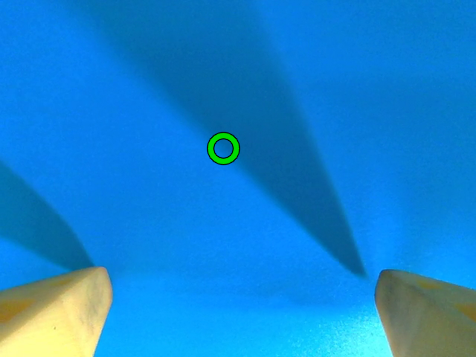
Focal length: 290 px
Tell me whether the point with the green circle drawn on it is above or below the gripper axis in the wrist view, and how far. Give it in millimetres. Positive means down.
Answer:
-41
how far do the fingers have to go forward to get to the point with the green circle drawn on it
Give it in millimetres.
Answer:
14
